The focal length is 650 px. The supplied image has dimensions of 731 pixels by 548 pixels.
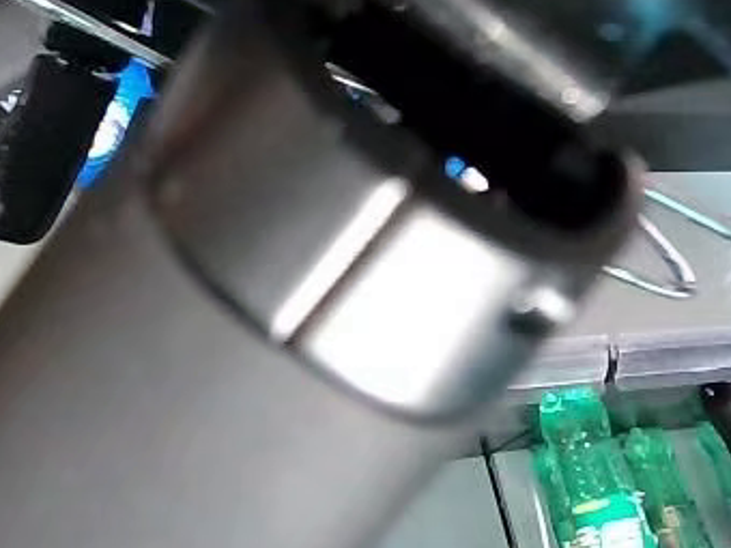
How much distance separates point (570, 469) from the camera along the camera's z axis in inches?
22.73

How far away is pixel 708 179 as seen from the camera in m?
1.120

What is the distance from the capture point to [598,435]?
22.98 inches

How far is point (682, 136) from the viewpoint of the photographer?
1.019 metres

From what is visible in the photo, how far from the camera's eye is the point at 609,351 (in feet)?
1.935

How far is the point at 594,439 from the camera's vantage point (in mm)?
581
